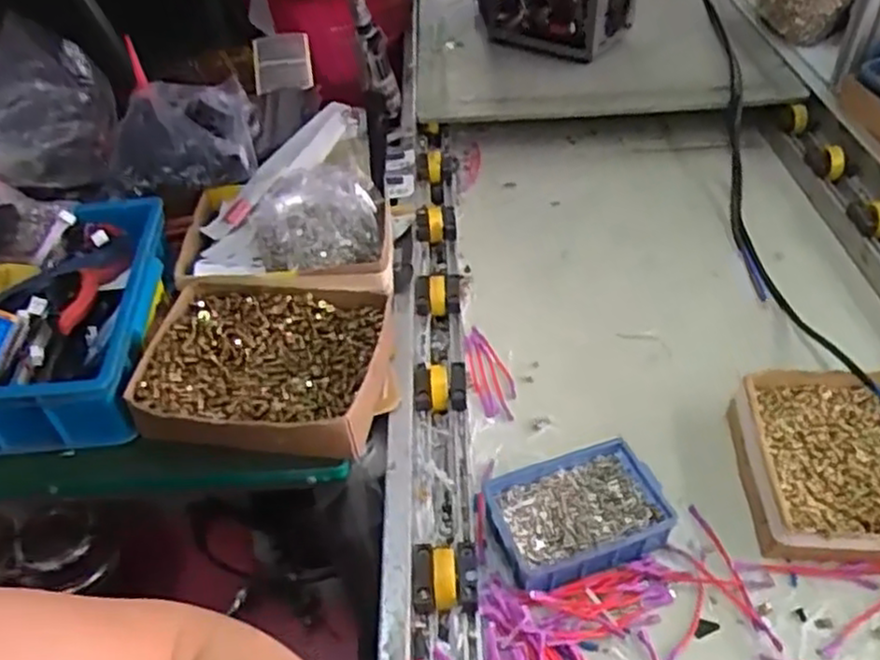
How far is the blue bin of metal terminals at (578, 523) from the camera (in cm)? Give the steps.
Edges: (497, 541), (660, 483)
Real span: about 15.3 cm
Apparent span = sqrt((660 - 497)^2 + (541 - 483)^2) = 173 px
Focal length: about 720 px
Depth = focal length * real span / apparent span = 720 * 15.3 / 173 = 63.7 cm
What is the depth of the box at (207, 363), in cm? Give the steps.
Edges: (132, 375), (397, 392)
Real span: about 25.1 cm
Apparent span = sqrt((397 - 132)^2 + (392 - 375)^2) = 266 px
Depth = focal length * real span / apparent span = 720 * 25.1 / 266 = 67.9 cm
